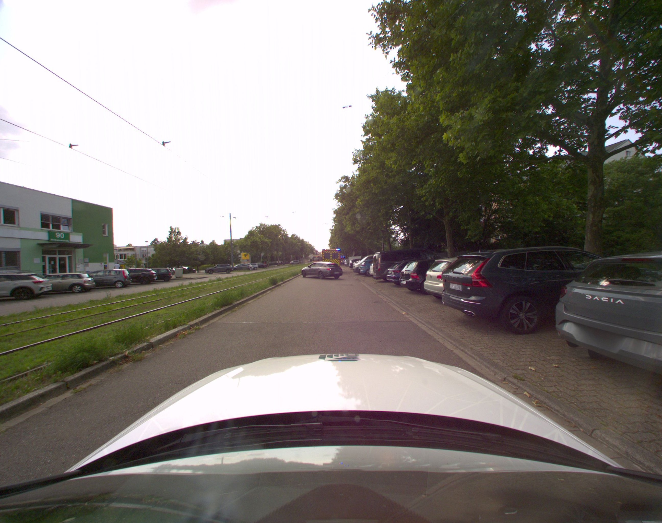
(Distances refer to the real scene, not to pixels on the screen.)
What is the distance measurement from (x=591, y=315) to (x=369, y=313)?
15.3ft

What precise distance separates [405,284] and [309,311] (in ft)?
16.4

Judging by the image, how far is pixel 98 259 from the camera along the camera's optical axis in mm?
31033

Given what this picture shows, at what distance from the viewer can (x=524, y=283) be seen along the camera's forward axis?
4.77 meters

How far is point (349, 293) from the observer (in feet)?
38.1

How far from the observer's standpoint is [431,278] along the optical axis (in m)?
8.29

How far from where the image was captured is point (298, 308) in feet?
26.4

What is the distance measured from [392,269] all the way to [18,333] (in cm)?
1316

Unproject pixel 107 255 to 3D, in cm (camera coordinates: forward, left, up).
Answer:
(3240, 2990, 55)

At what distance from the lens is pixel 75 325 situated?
643 cm

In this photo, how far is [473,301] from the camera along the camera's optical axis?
16.4ft

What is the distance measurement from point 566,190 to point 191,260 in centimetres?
4714

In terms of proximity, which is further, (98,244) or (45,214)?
(98,244)

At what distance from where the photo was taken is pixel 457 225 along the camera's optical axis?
23.2m

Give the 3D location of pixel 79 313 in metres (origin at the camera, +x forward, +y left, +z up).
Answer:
(8.15, 8.43, -1.73)

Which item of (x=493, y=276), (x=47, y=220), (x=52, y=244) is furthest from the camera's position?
(x=47, y=220)

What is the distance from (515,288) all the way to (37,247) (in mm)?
38632

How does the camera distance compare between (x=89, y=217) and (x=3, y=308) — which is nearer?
(x=3, y=308)

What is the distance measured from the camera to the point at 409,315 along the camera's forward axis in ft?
22.5

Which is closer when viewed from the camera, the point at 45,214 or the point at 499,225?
the point at 499,225

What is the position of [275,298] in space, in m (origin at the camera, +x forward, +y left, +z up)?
(10.24, 2.47, -1.57)

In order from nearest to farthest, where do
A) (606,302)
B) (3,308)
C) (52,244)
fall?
(606,302) < (3,308) < (52,244)

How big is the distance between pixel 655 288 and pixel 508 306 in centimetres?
233
